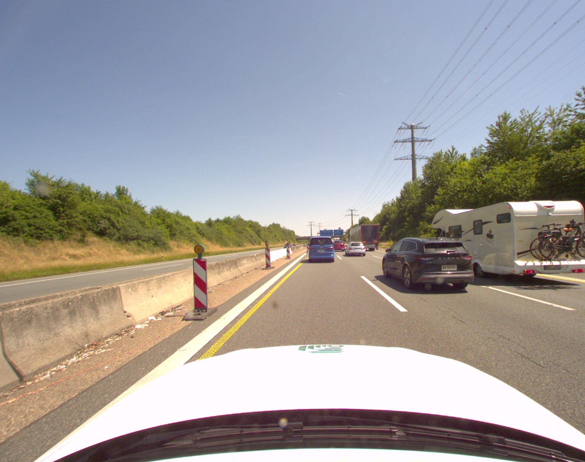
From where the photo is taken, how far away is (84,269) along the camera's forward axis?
26.0 metres

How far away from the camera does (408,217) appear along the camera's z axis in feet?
191

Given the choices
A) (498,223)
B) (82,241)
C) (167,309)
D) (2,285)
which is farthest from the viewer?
(82,241)

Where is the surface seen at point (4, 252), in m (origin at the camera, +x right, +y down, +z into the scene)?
(-23.89, 1.85, 25.66)

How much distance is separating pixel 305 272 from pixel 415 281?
6477 mm

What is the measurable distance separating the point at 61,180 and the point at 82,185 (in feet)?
54.5

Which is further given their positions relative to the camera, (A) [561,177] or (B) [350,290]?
(A) [561,177]

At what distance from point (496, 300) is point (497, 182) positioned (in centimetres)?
2176

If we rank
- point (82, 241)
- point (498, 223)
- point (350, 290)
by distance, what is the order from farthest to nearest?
point (82, 241)
point (498, 223)
point (350, 290)

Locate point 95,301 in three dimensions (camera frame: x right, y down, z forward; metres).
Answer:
(-3.14, 1.14, 4.78)

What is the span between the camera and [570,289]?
7339 mm

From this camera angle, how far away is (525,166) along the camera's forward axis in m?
22.1

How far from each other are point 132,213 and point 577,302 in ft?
161

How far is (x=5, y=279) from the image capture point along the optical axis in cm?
2003

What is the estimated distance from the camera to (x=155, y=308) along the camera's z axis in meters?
6.29

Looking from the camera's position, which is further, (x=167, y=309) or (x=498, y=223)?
(x=498, y=223)

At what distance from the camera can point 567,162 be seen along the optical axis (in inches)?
753

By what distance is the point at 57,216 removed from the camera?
33583 mm

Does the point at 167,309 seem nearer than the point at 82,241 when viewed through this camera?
Yes

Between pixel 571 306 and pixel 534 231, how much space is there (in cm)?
311

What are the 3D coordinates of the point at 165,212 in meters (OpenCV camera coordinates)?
(-28.63, -4.18, 67.02)

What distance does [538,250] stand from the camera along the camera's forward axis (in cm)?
787

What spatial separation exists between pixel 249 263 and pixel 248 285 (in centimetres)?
557
